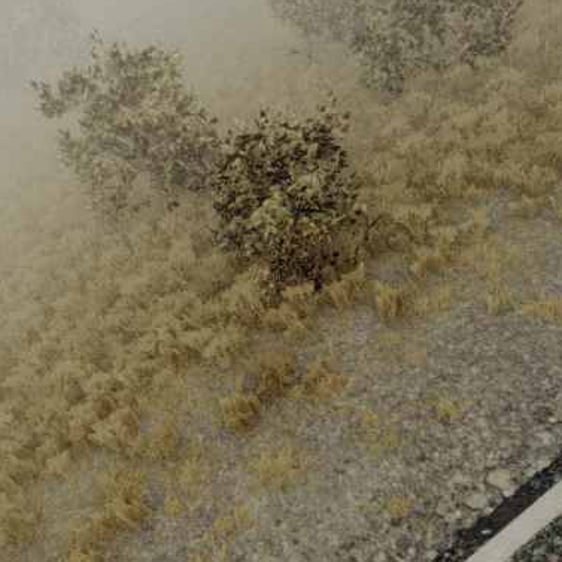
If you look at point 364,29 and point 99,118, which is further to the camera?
point 364,29

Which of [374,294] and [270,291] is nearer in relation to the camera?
[374,294]

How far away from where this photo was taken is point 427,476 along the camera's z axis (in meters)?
4.77

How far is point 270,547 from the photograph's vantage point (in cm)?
456

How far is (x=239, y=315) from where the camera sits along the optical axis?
24.6ft

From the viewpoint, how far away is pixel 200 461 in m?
5.46

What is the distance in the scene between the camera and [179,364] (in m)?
7.07

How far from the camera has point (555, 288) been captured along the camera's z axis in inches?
242

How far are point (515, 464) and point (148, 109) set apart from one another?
8100mm

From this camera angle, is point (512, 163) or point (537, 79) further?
point (537, 79)

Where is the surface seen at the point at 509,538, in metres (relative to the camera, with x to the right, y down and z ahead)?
(1.76, 2.04, 4.08)

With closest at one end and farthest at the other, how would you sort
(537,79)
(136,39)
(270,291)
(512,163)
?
(270,291), (512,163), (537,79), (136,39)

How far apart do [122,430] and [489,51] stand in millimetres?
11145

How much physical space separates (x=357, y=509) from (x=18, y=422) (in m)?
5.03

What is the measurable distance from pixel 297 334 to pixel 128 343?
3.03 meters

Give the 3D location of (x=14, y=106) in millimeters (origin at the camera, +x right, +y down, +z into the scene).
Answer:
(-17133, -11185, 28339)

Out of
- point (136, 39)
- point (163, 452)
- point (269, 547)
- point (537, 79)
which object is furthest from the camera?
point (136, 39)

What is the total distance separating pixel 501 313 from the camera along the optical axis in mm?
6059

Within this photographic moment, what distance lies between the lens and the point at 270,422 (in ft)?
18.5

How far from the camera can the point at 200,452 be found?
5.50 m

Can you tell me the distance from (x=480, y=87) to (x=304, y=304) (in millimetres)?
6771

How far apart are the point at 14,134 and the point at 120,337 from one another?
62.6 feet

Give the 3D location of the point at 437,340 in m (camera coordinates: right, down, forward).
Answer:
(1.79, 0.71, 5.98)
